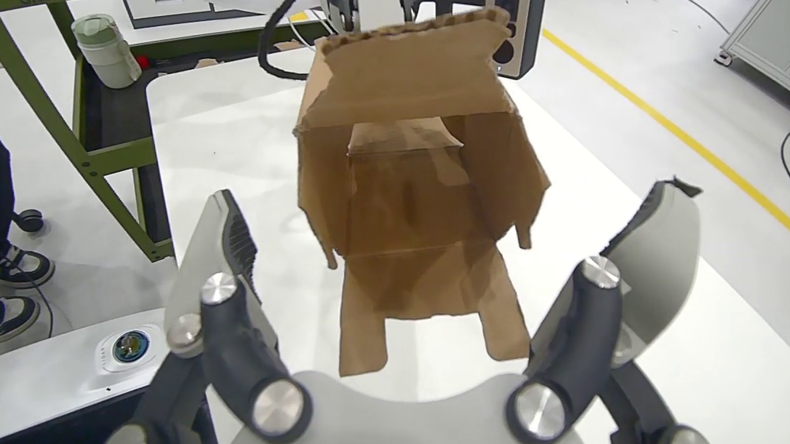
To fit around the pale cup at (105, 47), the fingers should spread 8.2 cm.
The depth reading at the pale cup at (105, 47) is 67.3 cm.
